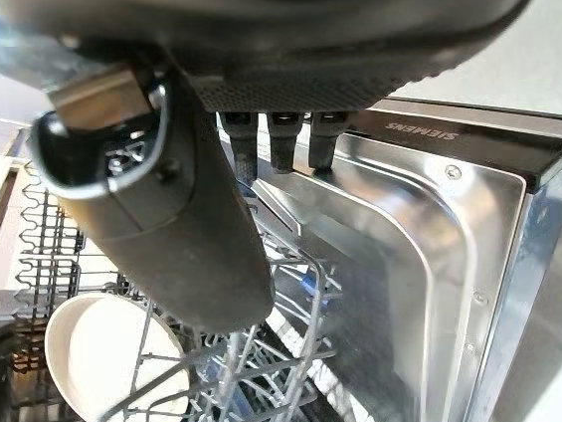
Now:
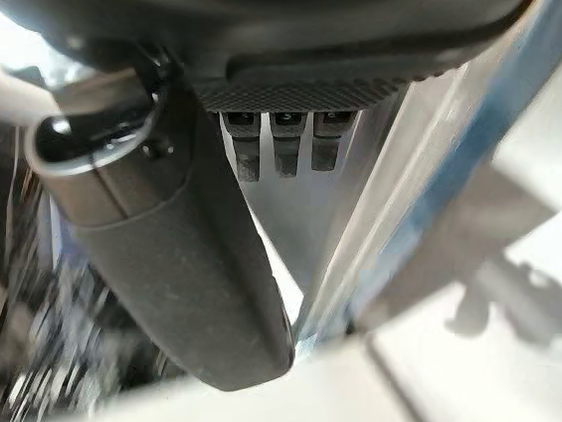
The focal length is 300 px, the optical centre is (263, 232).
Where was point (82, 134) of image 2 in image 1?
on the gripper
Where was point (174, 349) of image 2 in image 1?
on the gripper
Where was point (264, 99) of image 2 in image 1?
on the gripper
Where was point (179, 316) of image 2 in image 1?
on the gripper
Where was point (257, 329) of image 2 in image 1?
on the gripper
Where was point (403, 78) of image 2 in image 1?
on the gripper
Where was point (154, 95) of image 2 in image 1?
on the gripper
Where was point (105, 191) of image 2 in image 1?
on the gripper
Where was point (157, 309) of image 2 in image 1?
on the gripper
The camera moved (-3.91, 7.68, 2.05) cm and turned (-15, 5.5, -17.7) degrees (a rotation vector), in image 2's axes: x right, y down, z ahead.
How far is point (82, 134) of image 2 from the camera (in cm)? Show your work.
In image 1: it moves with the camera, so can't triangulate
Estimated depth ≈ 4.9 cm
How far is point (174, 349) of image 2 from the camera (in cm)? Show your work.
In image 1: it moves with the camera, so can't triangulate
Estimated depth ≈ 8.4 cm
